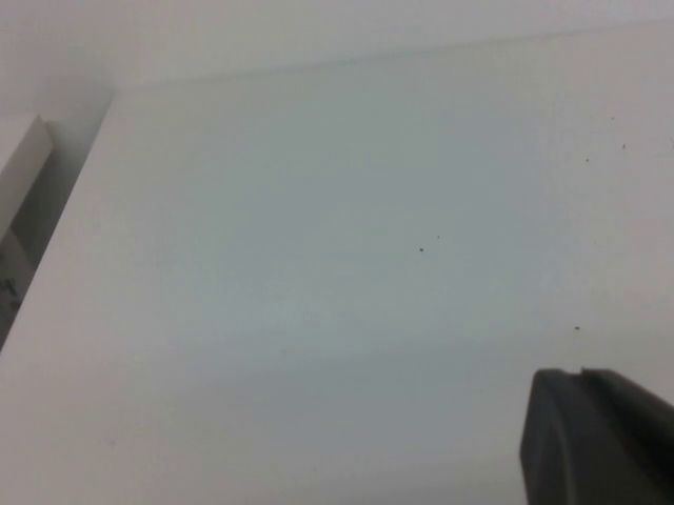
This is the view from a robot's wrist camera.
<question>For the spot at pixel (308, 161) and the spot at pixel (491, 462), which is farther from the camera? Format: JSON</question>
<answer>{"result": "spot at pixel (308, 161)"}</answer>
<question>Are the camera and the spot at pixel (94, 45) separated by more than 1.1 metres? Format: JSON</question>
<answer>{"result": false}</answer>
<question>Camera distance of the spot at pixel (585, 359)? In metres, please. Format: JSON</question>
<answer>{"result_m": 0.313}</answer>
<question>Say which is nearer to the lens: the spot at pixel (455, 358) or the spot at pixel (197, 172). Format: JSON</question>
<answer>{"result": "spot at pixel (455, 358)"}</answer>
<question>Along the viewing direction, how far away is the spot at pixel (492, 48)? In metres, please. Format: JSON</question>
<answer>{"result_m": 0.601}</answer>
